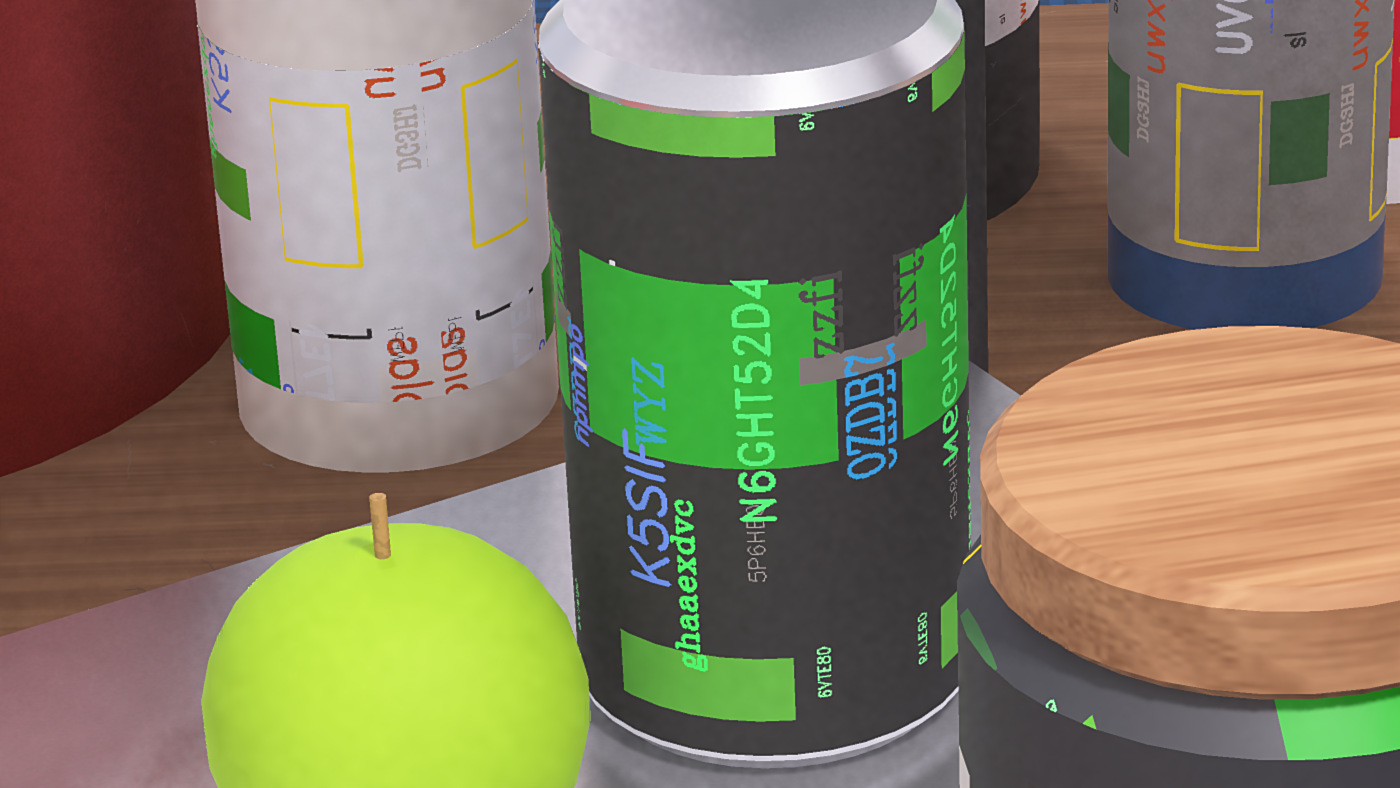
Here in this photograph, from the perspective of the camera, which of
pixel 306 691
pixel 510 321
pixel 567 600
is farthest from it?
pixel 510 321

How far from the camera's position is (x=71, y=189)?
767 mm

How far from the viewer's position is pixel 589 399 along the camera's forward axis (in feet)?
2.11

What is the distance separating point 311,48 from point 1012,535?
28.6 centimetres

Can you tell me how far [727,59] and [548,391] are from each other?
0.19 m

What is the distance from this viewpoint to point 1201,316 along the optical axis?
81.2 centimetres

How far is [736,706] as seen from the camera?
0.65 metres

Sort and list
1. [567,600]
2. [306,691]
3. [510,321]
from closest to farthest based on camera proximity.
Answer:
[306,691]
[567,600]
[510,321]

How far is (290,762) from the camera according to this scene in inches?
23.83

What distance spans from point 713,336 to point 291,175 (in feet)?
0.50

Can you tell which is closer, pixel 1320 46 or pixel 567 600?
pixel 567 600

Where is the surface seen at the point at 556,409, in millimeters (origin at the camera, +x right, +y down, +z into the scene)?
(-28, 3, 795)

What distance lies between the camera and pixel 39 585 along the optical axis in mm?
742

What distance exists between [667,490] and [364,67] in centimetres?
13.5

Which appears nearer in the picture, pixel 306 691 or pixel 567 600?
pixel 306 691

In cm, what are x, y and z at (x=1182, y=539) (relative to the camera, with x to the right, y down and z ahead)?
(5.6, 1.7, 47.5)

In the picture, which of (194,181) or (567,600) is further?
(194,181)

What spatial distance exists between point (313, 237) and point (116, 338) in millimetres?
57

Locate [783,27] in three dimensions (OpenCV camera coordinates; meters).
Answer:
(0.013, -0.056, 0.622)

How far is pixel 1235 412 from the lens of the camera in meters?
0.50

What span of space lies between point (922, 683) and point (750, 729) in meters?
0.03

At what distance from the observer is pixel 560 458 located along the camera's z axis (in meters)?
0.78

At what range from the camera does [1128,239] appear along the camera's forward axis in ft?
2.68
